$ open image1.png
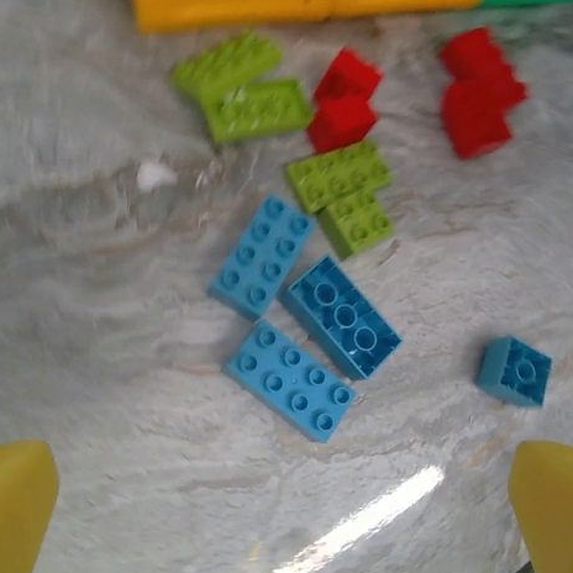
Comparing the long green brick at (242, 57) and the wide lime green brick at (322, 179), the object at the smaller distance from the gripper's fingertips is the wide lime green brick.
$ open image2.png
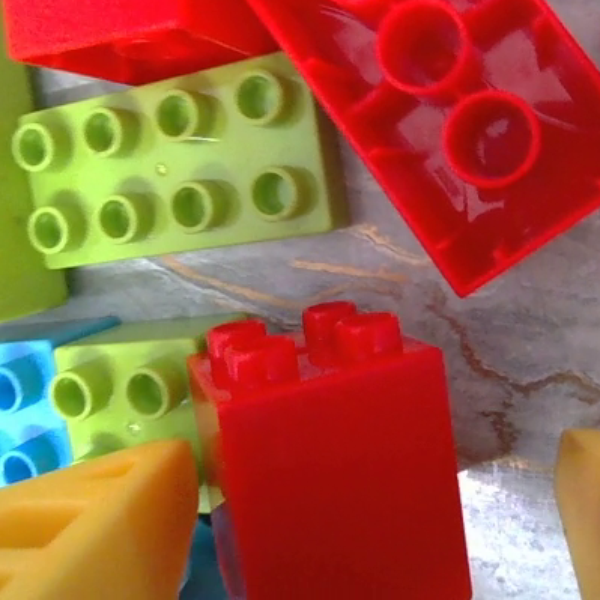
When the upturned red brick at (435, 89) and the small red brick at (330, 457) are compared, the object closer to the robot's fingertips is the small red brick.
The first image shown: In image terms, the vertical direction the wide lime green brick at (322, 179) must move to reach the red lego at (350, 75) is up.
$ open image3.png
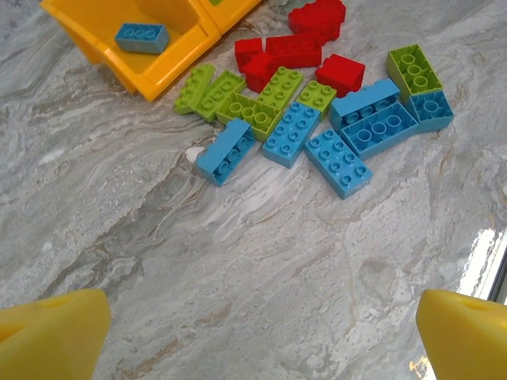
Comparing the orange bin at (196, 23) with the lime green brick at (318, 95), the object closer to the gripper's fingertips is the lime green brick.
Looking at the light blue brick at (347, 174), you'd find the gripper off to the left in this shot.
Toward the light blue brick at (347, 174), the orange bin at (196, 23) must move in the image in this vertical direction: down.
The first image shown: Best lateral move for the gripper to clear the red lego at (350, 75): left.
